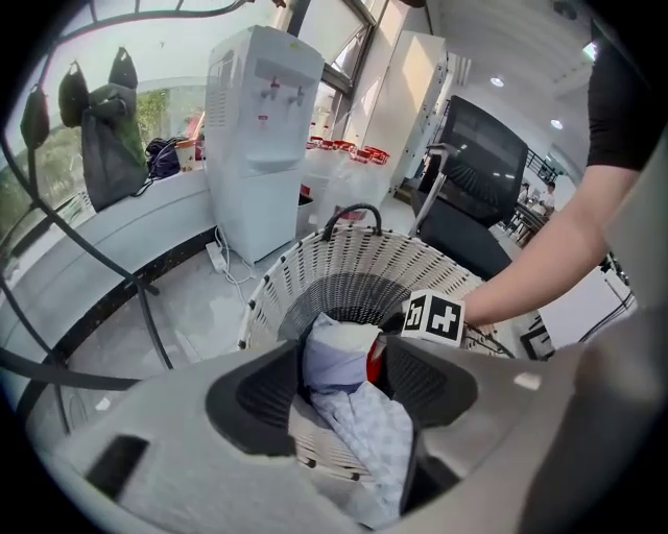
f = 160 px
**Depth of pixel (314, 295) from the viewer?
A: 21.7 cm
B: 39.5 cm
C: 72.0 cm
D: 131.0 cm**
B

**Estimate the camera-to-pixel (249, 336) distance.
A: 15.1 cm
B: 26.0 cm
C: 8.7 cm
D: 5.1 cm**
A

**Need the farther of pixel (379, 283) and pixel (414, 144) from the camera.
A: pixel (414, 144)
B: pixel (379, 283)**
A

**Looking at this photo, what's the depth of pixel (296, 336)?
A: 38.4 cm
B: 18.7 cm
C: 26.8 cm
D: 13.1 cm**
A

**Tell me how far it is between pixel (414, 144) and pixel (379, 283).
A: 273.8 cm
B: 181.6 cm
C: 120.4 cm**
B

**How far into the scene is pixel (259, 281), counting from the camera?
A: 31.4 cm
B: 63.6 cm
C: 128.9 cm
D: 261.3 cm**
B

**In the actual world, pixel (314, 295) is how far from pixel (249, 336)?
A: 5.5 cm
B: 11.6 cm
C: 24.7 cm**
C

